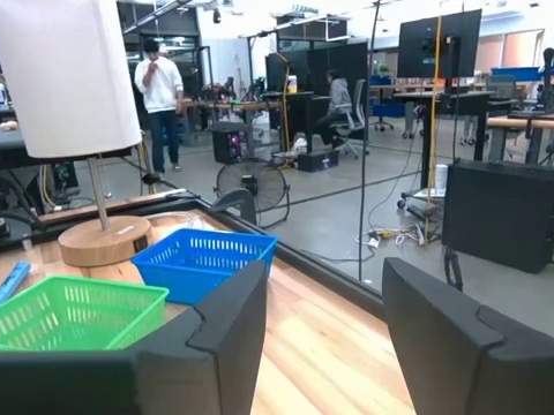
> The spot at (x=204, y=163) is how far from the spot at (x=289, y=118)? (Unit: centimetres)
Roughly 128.1 cm.
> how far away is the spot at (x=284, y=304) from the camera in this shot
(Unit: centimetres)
Roughly 44.6 cm.
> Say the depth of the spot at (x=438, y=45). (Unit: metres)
Roughly 2.142 m.
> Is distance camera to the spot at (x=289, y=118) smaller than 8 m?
Yes.
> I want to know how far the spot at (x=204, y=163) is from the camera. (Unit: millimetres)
Roughly 4876 mm.
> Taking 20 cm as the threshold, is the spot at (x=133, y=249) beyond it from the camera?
Yes.
